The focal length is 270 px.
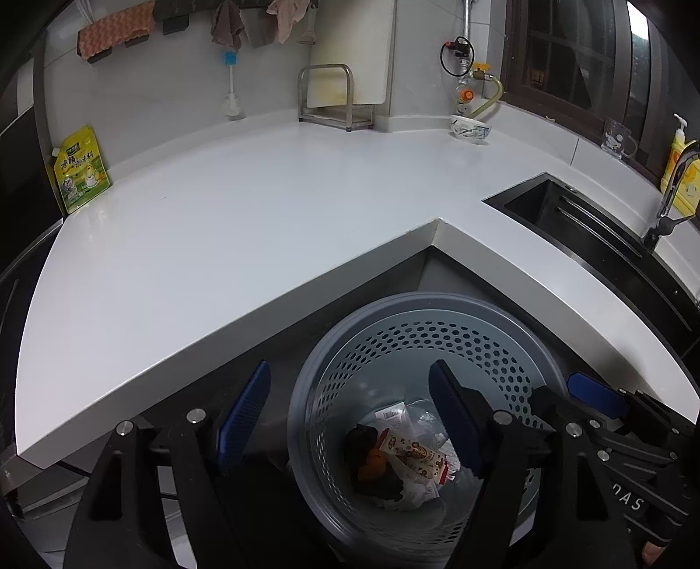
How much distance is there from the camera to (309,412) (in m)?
0.202

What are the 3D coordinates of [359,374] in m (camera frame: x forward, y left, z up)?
(0.316, -0.011, -0.098)

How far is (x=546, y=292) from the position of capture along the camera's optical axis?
0.198 meters

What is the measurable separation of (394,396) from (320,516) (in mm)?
269

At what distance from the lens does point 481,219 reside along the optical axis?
10.65 inches

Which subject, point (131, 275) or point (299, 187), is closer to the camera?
point (131, 275)

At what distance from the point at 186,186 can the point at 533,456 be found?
1.487 feet

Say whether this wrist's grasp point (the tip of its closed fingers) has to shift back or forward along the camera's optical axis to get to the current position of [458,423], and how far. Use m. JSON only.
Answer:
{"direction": "back", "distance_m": 0.050}

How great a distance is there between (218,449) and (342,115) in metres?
0.705

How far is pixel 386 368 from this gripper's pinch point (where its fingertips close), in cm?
22.3

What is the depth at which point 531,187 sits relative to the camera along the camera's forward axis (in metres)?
0.388

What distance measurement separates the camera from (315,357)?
0.728ft

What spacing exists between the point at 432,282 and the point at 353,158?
0.747 feet

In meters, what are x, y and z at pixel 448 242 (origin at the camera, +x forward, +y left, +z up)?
(0.269, -0.105, 0.055)

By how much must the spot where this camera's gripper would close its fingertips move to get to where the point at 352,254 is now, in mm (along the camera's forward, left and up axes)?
(83, -2, 67)

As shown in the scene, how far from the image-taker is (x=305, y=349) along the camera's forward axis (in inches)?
10.06

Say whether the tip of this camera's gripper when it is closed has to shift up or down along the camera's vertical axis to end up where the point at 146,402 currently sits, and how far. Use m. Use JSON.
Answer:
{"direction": "down", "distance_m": 0.043}

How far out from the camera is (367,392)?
0.352 m

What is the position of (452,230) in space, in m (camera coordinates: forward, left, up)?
(0.257, -0.105, 0.066)

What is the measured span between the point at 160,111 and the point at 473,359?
2.565 feet

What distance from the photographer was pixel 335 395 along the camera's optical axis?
0.925 feet

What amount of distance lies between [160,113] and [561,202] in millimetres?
970

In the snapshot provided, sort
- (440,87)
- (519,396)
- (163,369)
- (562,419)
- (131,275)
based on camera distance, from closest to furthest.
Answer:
(562,419) → (163,369) → (131,275) → (519,396) → (440,87)

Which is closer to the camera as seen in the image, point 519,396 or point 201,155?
point 519,396

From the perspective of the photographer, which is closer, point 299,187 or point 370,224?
point 370,224

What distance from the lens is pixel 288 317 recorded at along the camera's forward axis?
19.6 cm

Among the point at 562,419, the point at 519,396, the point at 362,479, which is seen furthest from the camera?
the point at 362,479
